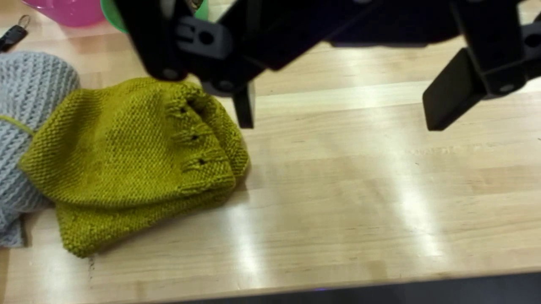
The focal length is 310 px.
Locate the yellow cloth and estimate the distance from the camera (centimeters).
<135, 147>, 24.1 cm
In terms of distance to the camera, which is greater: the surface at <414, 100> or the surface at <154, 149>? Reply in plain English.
The surface at <414, 100> sits farther back.
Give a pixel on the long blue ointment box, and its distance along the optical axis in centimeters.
I'd need a view that shows the long blue ointment box, and this one doesn't.
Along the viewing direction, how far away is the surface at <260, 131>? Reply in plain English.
Its depth is about 28.9 cm.
